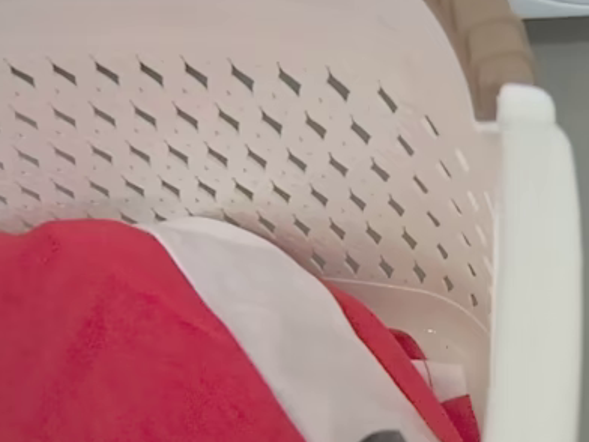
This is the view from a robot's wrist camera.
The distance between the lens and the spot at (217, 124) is 21 centimetres.
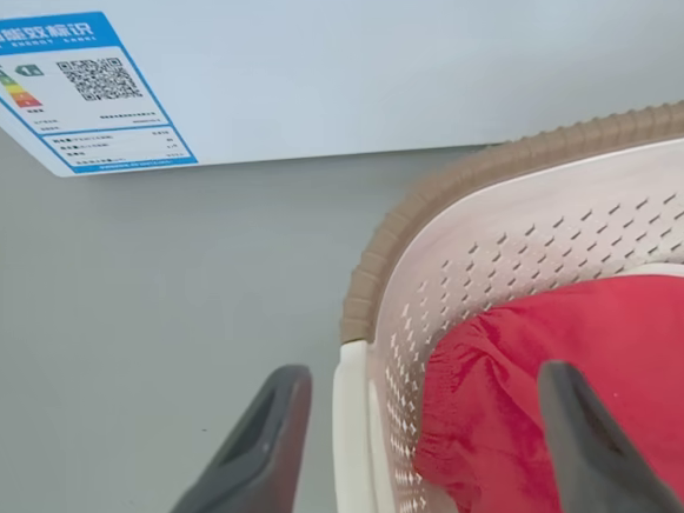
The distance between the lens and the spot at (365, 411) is 15 centimetres.
